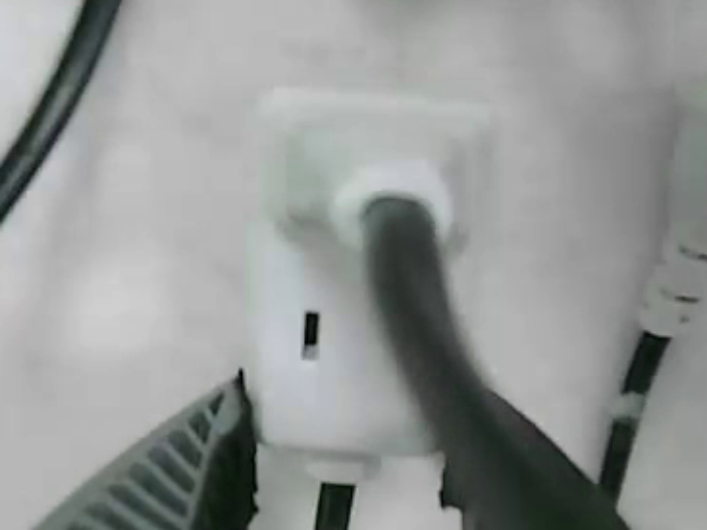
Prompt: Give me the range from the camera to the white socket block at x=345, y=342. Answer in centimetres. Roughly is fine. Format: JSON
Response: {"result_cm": 11}

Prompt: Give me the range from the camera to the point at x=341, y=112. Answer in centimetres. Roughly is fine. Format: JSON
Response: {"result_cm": 10}

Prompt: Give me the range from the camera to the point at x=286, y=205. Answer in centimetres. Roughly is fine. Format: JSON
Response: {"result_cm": 10}

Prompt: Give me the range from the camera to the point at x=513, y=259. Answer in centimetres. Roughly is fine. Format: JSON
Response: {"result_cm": 14}

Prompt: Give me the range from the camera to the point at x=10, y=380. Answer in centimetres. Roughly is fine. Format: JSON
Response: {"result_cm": 15}

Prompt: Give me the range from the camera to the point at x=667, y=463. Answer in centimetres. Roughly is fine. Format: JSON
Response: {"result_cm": 15}

